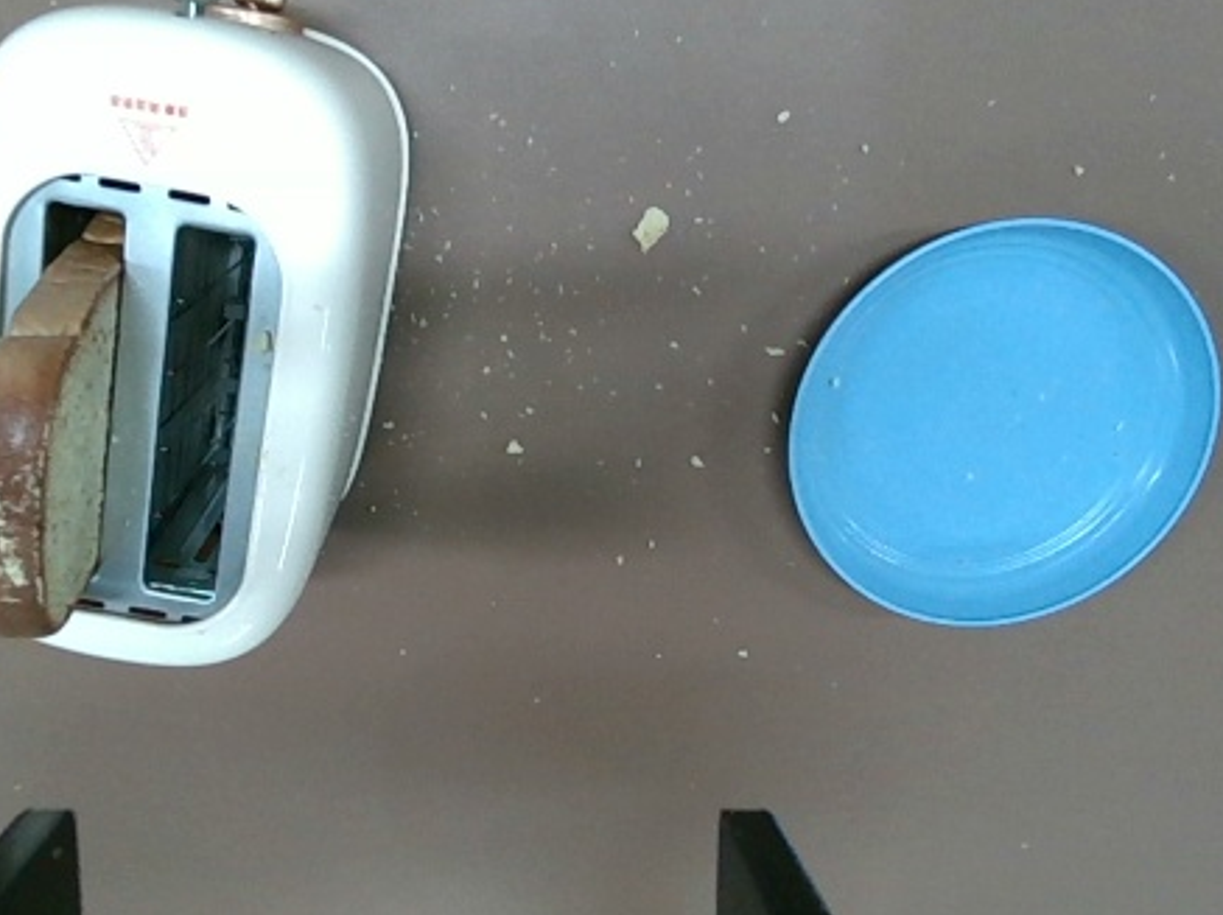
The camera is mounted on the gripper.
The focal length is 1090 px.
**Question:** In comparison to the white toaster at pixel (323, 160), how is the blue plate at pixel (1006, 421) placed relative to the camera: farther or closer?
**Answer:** Farther

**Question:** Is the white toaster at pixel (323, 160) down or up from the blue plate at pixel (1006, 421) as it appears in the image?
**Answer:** Up

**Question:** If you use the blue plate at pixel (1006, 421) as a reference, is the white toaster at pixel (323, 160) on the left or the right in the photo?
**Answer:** Left

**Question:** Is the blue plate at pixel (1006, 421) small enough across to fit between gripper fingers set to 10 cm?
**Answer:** Nope

